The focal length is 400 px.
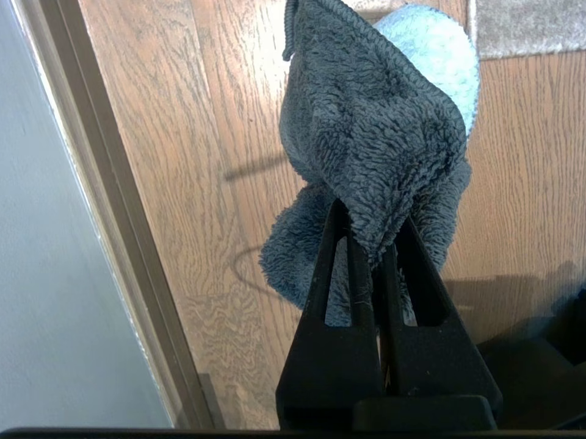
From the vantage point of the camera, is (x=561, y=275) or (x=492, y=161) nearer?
(x=492, y=161)

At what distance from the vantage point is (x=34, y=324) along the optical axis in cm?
37.4

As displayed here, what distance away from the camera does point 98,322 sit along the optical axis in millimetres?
455

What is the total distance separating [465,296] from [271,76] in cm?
38.1

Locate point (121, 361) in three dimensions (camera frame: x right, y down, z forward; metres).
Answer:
(-0.200, 0.168, 0.487)

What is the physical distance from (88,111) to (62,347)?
240 millimetres

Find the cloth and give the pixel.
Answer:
(369, 133)

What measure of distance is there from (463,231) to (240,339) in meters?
0.356

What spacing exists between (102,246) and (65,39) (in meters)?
0.213

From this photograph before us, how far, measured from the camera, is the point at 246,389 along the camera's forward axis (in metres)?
0.643

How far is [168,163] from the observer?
500 mm

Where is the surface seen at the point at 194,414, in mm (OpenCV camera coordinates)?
(-149, 299, 620)

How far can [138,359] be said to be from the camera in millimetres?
522

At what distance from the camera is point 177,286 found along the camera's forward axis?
0.575 metres

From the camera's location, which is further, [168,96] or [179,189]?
[179,189]

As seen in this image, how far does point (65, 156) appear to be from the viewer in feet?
1.389

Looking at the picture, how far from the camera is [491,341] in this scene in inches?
21.80

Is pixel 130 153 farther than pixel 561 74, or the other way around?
pixel 130 153
